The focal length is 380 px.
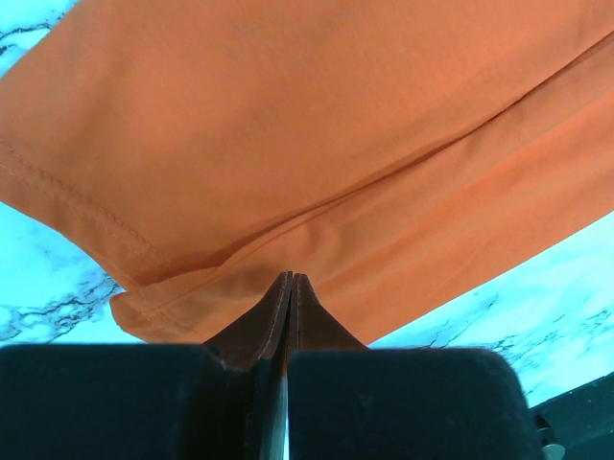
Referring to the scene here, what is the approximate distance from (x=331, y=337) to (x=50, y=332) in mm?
169

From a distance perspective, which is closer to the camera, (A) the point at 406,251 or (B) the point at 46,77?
(B) the point at 46,77

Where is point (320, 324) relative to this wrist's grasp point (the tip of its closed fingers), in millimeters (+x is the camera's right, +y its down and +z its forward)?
(9, 3, -57)

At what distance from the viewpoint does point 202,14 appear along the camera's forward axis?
130 mm

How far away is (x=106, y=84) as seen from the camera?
0.137m

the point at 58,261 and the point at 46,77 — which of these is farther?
the point at 58,261

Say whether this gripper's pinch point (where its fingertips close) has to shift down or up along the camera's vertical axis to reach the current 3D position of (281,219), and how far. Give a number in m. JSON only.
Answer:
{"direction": "up", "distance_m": 0.026}

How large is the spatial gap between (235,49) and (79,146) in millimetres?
72

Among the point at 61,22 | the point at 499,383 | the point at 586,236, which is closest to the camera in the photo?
the point at 499,383

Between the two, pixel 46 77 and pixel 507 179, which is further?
pixel 507 179

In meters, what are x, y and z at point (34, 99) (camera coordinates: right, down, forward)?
(-0.099, -0.049, 0.134)

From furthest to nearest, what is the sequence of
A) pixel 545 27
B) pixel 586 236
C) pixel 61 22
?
1. pixel 586 236
2. pixel 545 27
3. pixel 61 22

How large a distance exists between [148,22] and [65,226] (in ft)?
0.292

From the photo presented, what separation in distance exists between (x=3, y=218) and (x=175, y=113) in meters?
0.088

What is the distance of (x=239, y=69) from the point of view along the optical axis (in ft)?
0.465

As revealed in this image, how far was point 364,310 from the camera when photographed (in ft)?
0.674

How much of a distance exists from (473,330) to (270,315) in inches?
6.83

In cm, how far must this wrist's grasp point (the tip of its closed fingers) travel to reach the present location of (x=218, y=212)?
4.9

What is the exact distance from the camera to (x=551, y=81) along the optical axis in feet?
0.537

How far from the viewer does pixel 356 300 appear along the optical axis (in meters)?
0.200

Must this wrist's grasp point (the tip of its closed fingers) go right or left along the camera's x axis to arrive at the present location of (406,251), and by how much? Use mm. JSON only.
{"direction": "right", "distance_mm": 55}

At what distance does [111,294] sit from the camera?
18.0 cm

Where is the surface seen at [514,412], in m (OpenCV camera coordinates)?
(0.017, 0.014, 0.030)

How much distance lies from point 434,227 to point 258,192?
3.42 inches

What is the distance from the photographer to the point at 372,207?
0.174 meters

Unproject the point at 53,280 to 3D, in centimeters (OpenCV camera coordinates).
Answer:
(-11.9, 2.1, 17.3)

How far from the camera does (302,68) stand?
0.475ft
